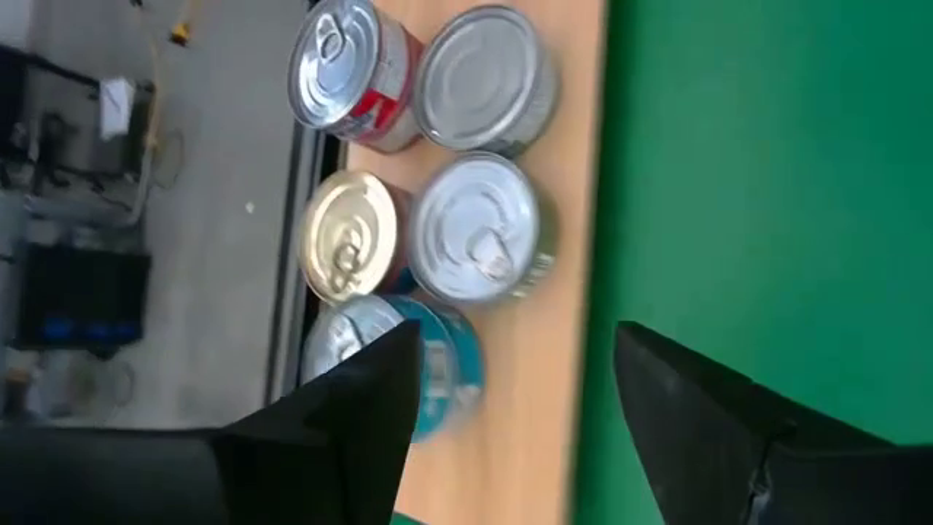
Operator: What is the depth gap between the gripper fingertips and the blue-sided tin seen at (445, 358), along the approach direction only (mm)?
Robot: about 123 mm
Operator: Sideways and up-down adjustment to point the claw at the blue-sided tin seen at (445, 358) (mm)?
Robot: 24 mm to the left and 76 mm down
